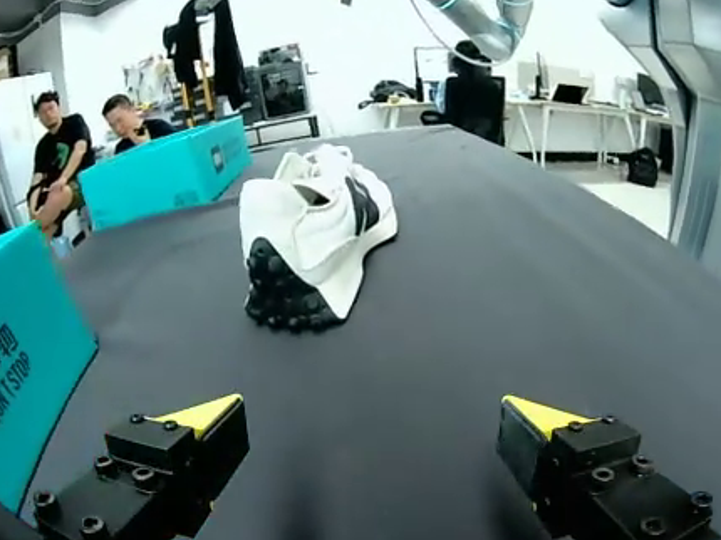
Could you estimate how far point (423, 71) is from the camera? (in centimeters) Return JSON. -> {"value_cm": 288.2}
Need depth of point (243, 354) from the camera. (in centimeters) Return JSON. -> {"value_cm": 25.4}
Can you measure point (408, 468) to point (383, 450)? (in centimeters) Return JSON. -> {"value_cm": 1.8}
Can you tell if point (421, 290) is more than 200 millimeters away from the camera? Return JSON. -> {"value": true}
